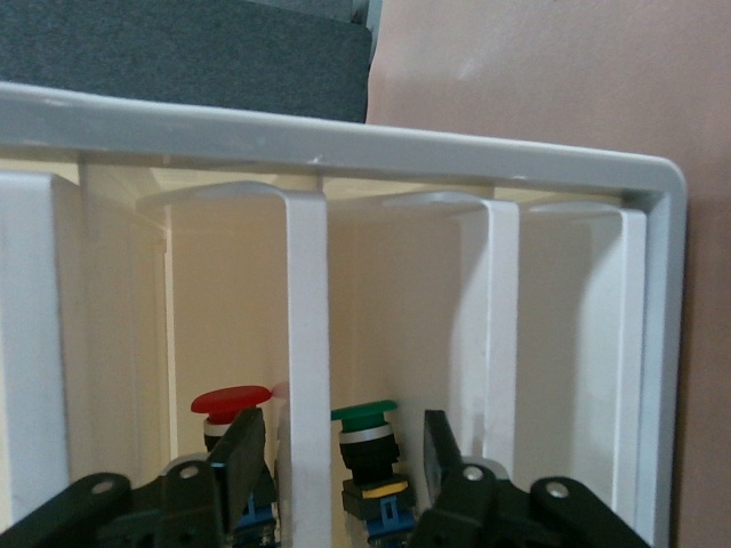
> If your gaze crosses the photo side to side and lands on the green-capped button near [366, 425] later than the red-capped button near [232, 402], which edge is it heading toward, right or left?
right
> Which side edge of the image is the red-capped button near [232, 402] not nearer to than the green-capped button near [366, 425], right or left?
right
